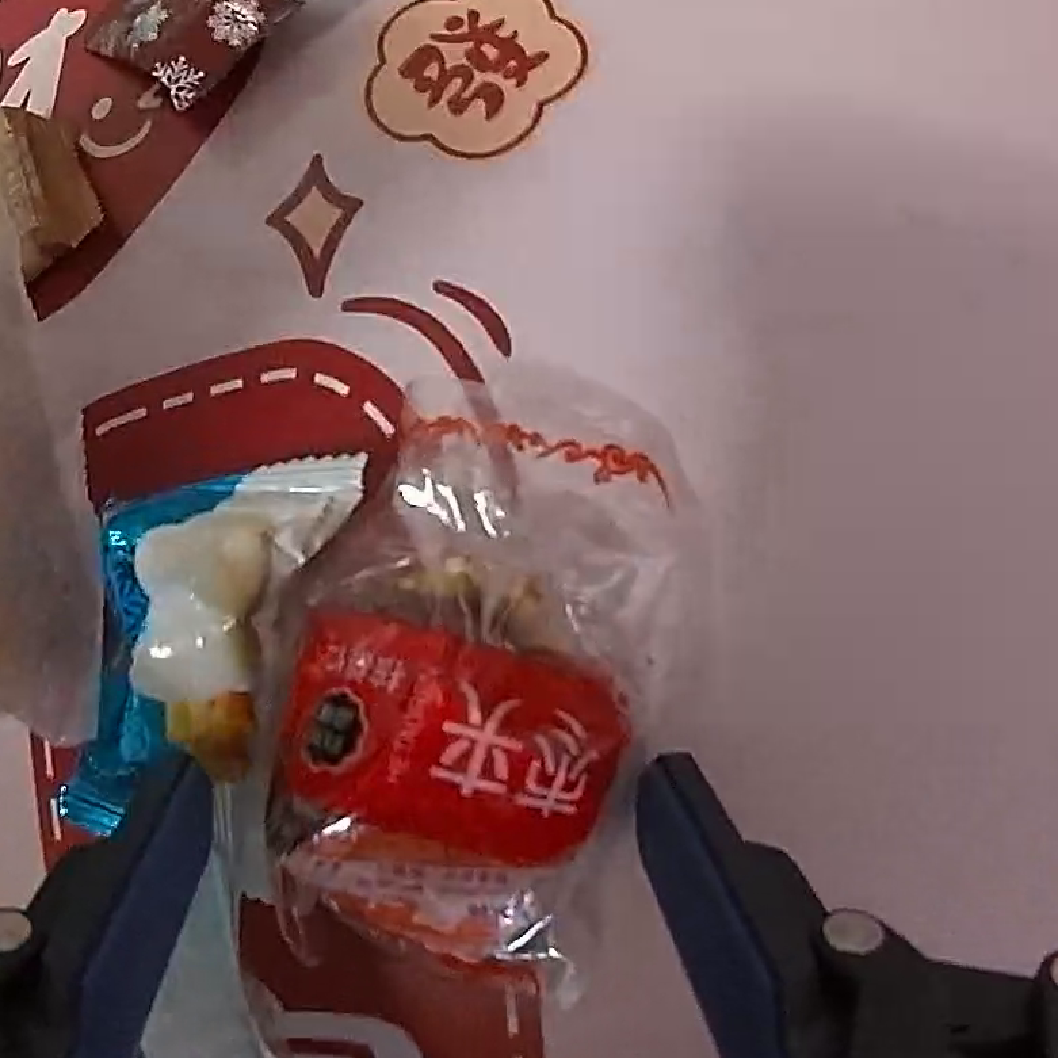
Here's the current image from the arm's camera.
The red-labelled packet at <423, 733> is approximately 27 millimetres in width.
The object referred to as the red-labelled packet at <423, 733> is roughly 46 millimetres long.
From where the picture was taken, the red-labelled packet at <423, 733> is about 103 millimetres away.
